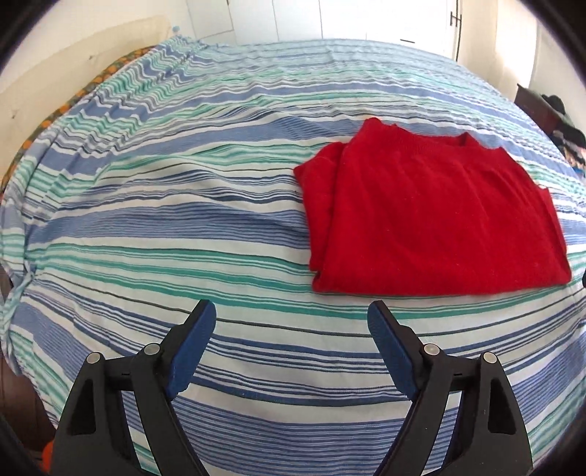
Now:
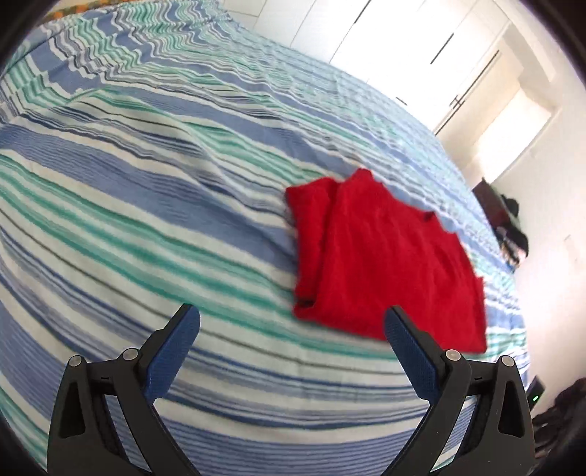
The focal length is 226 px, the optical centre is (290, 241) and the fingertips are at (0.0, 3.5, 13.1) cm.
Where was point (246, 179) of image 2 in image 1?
[254, 178]
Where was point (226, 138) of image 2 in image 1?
[230, 150]
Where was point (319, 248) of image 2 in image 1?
[328, 215]
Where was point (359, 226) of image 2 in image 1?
[375, 178]
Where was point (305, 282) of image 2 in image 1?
[315, 254]
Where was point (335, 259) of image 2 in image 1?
[344, 221]
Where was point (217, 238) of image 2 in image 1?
[232, 239]
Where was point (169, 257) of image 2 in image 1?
[196, 268]
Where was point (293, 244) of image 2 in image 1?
[305, 220]
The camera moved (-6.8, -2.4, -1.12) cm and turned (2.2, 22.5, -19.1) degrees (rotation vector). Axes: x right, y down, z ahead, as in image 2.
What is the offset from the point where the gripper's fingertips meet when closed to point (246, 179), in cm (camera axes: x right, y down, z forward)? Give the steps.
Same point in image 1: (254, 178)
Lens distortion: small
Without the rotation = (254, 178) rotated by (-2.2, -22.5, 19.1) degrees = (180, 154)
Disparity in x = 180 − 246 = -66 px
Pixels from centre = 180 − 290 = -110 px
Depth = (focal length × move right − pixels from centre × move ahead) / disparity = (226 × (-6.8) − (-110) × (-1.12)) / (-66) = (-1536.8 − 123.2) / (-66) = -1660 / (-66) = 25.2 cm
Right of the camera ≈ -5.1 cm
Down from the camera ≈ -7.1 cm
Offset = (right, down, depth) − fingertips = (-5.1, -7.1, 25.2) − (0.0, 3.5, 13.1) = (-5.1, -10.6, 12.1) cm
Between the fingers? no
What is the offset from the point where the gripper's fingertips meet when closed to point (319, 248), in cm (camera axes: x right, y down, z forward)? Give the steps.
Same point in image 1: (328, 215)
Lens distortion: small
Without the rotation = (328, 215) rotated by (-2.2, -22.5, 19.1) degrees = (245, 223)
Disparity in x = 245 − 319 = -74 px
Pixels from centre = 245 − 290 = -45 px
Depth = (focal length × move right − pixels from centre × move ahead) / disparity = (226 × (-6.8) − (-45) × (-1.12)) / (-74) = (-1536.8 − 50.4) / (-74) = -1587.2 / (-74) = 21.4 cm
Right of the camera = (x − centre x) × depth / focal length = (319 − 290) × 21.4 / 226 = 2.7 cm
Down from the camera = (y − centre y) × depth / focal length = (248 − 241) × 21.4 / 226 = 0.7 cm
Offset = (right, down, depth) − fingertips = (2.7, 0.7, 21.4) − (0.0, 3.5, 13.1) = (2.7, -2.8, 8.3) cm
Between the fingers? no
